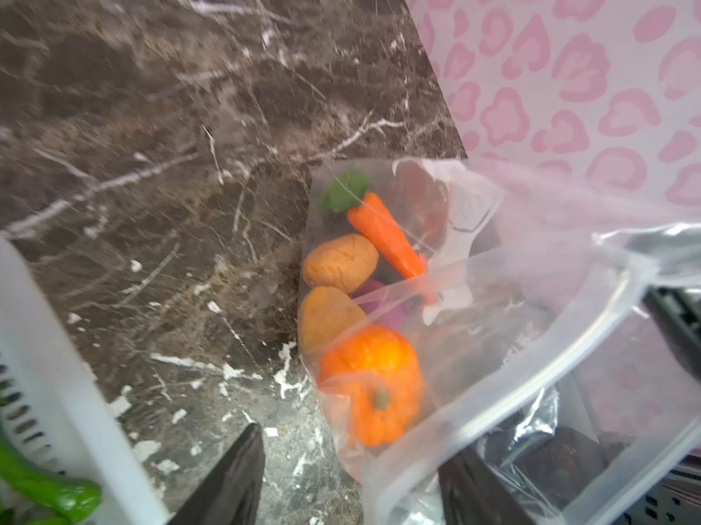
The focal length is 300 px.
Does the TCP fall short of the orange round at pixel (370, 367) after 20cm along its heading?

No

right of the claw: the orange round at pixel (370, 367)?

Yes

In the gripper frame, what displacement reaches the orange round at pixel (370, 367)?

Right 1.7cm, down 6.6cm and forward 9.8cm

